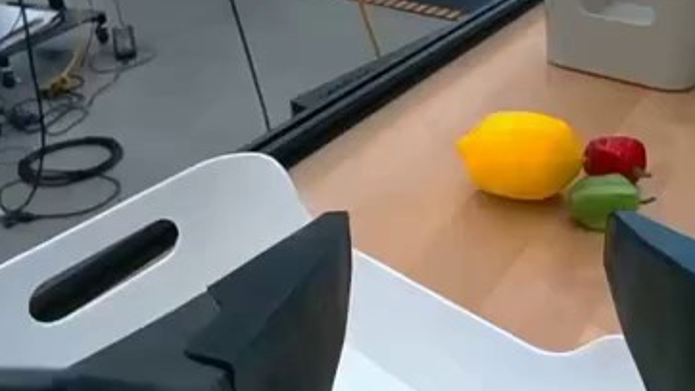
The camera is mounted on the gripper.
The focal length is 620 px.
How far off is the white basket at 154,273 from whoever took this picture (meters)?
0.257 meters
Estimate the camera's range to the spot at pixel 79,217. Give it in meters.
1.802 meters
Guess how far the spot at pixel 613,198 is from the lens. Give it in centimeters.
31.4 centimeters
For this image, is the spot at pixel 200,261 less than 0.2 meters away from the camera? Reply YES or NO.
NO
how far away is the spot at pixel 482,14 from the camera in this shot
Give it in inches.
22.1 inches
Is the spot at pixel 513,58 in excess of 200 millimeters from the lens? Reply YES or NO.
YES
